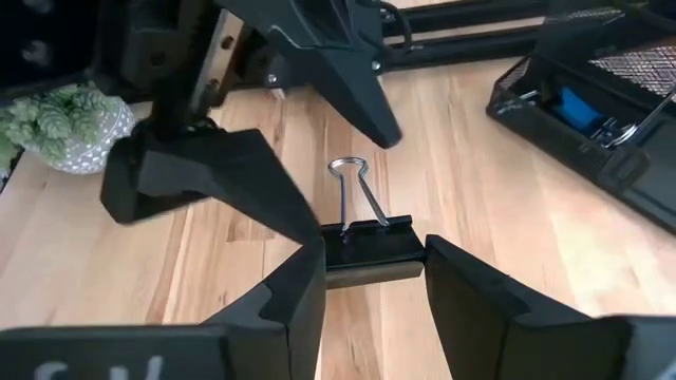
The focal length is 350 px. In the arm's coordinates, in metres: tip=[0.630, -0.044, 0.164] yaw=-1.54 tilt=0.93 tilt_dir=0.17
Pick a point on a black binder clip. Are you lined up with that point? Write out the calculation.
Black binder clip: pixel (368, 249)
Spot straight below the gripper: (377, 249)
Offset right in the picture ≈ -0.003 m
Offset up in the picture ≈ 0.000 m
Picture right, in the arm's axes = (cos(yaw), sin(yaw)) = (cos(-1.54), sin(-1.54)) = (0.031, -1.000)
Picture up, in the arm's axes = (-sin(yaw), cos(yaw)) = (1.000, 0.031)
Move = offset right × picture right + offset up × picture up = -0.003 × (0.031, -1.000) + 0.000 × (1.000, 0.031) = (0.000, 0.003) m
Target = tip + move = (0.630, -0.044) + (0.000, 0.003) = (0.630, -0.041) m
Length of the move = √(0.000² + 0.003²) = 0.003 m
Lined up (within 0.02 m)? 0.003 < 0.02, so yes
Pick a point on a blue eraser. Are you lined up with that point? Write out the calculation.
Blue eraser: pixel (580, 107)
Spot straight below the gripper: (377, 249)
Offset right in the picture ≈ 0.153 m
Offset up in the picture ≈ 0.152 m
Picture right, in the arm's axes = (cos(yaw), sin(yaw)) = (cos(-1.54), sin(-1.54)) = (0.031, -1.000)
Picture up, in the arm's axes = (-sin(yaw), cos(yaw)) = (1.000, 0.031)
Move = offset right × picture right + offset up × picture up = 0.153 × (0.031, -1.000) + 0.152 × (1.000, 0.031) = (0.157, -0.148) m
Target = tip + move = (0.630, -0.044) + (0.157, -0.148) = (0.787, -0.192) m
Length of the move = √(0.157² + (-0.148)²) = 0.216 m
Lined up (within 0.02 m)? 0.216 ≥ 0.02, so no
